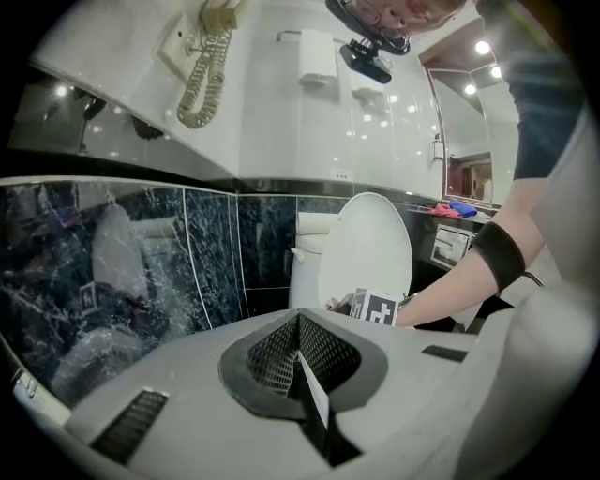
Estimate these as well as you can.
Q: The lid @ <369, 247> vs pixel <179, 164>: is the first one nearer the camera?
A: Nope.
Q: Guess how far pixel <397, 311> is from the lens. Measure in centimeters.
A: 19.6 cm.
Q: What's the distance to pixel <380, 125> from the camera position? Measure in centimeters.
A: 49.7 cm.
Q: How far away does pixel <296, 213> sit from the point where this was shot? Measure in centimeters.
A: 54.4 cm.
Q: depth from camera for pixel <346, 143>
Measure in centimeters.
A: 50.2 cm.
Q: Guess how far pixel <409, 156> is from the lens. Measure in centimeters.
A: 55.6 cm.
